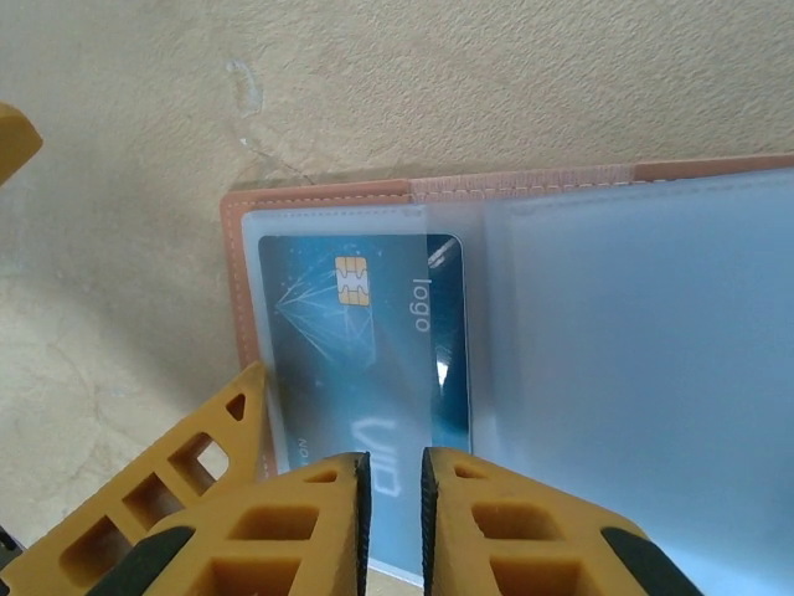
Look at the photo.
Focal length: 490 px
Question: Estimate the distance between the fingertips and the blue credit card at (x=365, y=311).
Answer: 36 millimeters

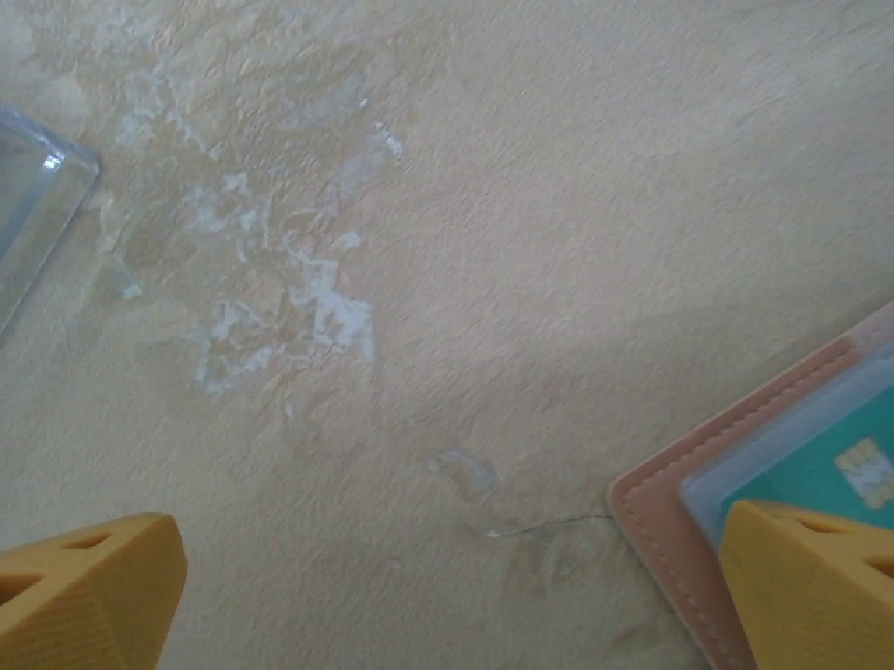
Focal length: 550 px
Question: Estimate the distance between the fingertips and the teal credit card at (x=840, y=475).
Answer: 75 millimeters

